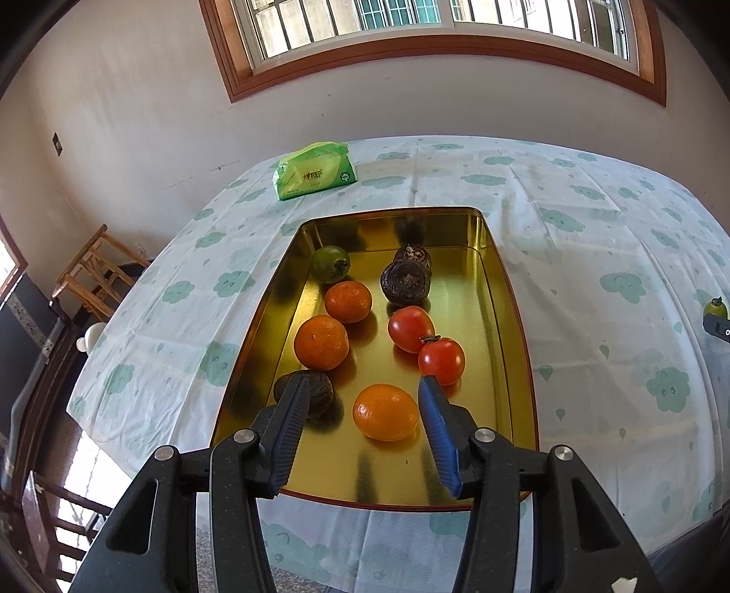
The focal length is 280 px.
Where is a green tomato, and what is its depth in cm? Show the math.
Location: (331, 262)
Edges: (311, 265), (350, 265)
Size in the image = 350 - 311 = 39 px
Real size: about 3.6 cm
Depth = focal length * real size / size in the image = 280 * 3.6 / 39 = 25.8 cm
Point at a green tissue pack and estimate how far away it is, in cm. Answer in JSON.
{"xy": [316, 170], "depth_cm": 40.6}
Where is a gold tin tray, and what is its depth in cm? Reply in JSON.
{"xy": [497, 283], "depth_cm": 19.4}
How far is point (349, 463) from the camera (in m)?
0.16
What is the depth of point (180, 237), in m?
0.46
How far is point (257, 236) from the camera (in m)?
0.37
